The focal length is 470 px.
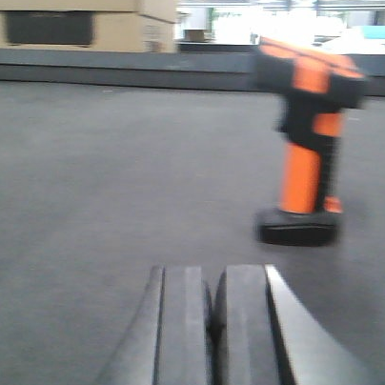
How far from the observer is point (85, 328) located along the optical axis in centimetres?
35.5

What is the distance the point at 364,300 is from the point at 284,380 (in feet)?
1.032

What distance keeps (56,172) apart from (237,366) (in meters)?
0.588

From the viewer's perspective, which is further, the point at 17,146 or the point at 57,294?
the point at 17,146

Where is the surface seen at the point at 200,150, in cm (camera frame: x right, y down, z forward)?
(1.2, -6.3, 69.9)

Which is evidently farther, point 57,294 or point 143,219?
point 143,219

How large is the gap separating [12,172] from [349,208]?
0.439m

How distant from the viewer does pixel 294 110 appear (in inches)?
15.94

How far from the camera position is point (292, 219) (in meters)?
0.441

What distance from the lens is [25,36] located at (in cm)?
117.5

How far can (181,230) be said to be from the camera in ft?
1.575

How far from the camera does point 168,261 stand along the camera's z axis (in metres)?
0.430

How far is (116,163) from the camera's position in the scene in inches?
26.14

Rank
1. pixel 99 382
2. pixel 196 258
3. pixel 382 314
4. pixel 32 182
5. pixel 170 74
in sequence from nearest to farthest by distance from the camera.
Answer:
pixel 99 382 < pixel 382 314 < pixel 196 258 < pixel 32 182 < pixel 170 74

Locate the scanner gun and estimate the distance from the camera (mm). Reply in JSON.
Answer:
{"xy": [307, 147], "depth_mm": 418}

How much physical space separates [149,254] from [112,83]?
77.7 cm

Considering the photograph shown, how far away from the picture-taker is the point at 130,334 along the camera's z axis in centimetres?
9.4

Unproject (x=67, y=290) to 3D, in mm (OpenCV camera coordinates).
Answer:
(-102, 80, 398)
